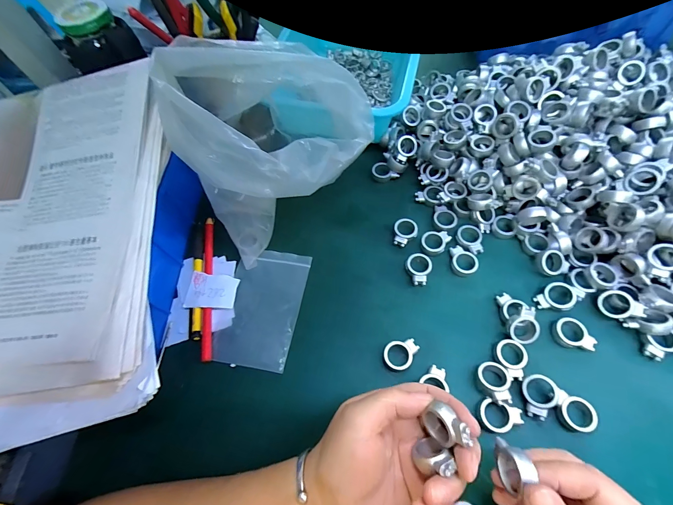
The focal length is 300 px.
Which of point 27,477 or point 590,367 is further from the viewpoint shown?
point 590,367

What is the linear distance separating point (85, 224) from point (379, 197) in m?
0.288

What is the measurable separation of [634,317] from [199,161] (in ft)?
1.343

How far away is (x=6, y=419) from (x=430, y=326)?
0.326 m

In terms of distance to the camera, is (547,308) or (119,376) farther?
(547,308)

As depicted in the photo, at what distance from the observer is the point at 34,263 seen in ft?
0.804

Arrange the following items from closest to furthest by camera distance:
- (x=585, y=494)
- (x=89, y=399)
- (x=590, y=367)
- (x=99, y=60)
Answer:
(x=585, y=494), (x=89, y=399), (x=590, y=367), (x=99, y=60)

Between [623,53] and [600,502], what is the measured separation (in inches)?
18.14

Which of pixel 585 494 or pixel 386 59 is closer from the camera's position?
pixel 585 494

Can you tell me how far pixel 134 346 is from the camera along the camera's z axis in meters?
0.202

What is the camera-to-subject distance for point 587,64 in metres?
0.342

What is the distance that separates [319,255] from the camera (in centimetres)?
34.4

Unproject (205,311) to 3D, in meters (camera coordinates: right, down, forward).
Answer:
(-0.136, 0.061, 0.316)

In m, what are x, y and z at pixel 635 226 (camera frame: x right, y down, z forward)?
(0.281, -0.024, 0.285)

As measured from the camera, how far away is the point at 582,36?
444 mm

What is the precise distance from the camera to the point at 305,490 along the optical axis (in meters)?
0.192

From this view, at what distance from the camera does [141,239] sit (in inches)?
8.94

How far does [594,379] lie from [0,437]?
450mm

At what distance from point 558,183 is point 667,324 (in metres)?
0.157

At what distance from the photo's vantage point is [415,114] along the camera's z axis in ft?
1.302

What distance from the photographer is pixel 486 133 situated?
1.152 feet

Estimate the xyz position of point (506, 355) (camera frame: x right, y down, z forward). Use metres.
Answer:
(0.154, 0.093, 0.275)

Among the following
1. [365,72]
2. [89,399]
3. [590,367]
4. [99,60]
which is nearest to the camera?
[89,399]
